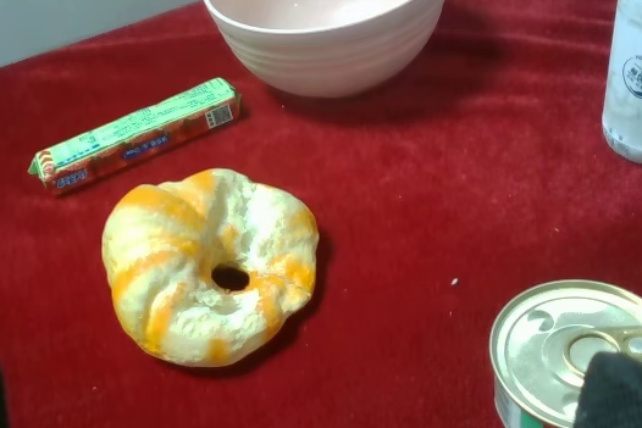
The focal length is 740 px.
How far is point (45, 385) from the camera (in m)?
0.11
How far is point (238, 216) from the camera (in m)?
0.36
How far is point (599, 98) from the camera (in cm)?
41.4
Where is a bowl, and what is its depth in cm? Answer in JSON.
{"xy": [337, 49], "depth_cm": 39.9}
